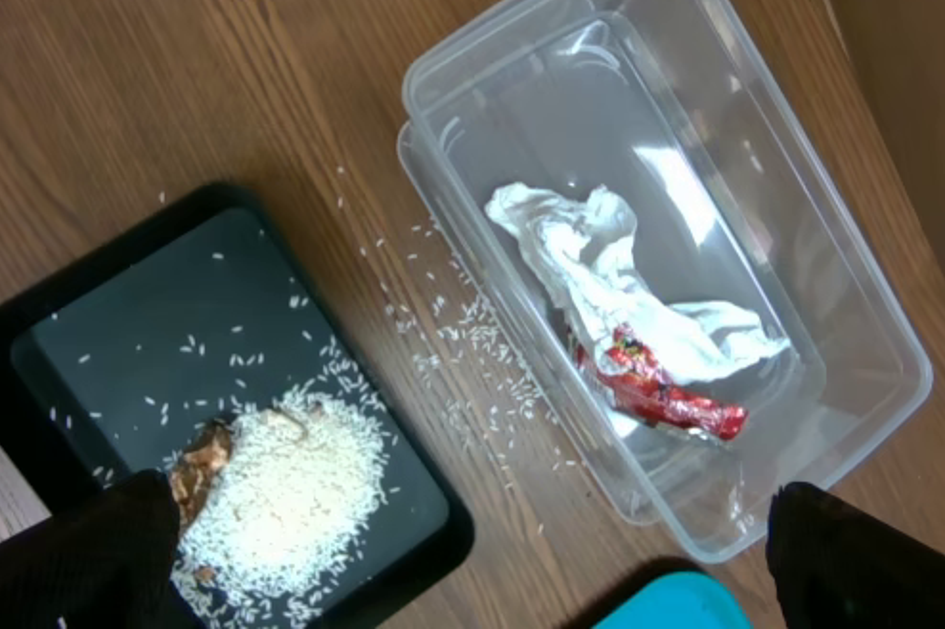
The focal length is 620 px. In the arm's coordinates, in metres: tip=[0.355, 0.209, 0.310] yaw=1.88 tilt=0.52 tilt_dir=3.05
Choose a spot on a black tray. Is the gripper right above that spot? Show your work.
Black tray: pixel (73, 352)
Spot straight below the gripper: (370, 346)
Error right in the picture ~ -0.176 m
Error up in the picture ~ -0.002 m
Picture right, in the arm's axes = (cos(yaw), sin(yaw)) = (cos(1.88), sin(1.88)) = (-0.304, 0.953)
Picture up, in the arm's axes = (-sin(yaw), cos(yaw)) = (-0.953, -0.304)
Move = error right * picture right + error up * picture up = -0.176 * (-0.304, 0.953) + (-0.002) * (-0.953, -0.304) = (0.055, -0.167) m
New position = tip + move = (0.355, 0.209) + (0.055, -0.167) = (0.410, 0.042) m
Distance to move = sqrt(0.055**2 + (-0.167)**2) = 0.176 m
Lined up (within 0.02 m)? 0.176 >= 0.02, so no
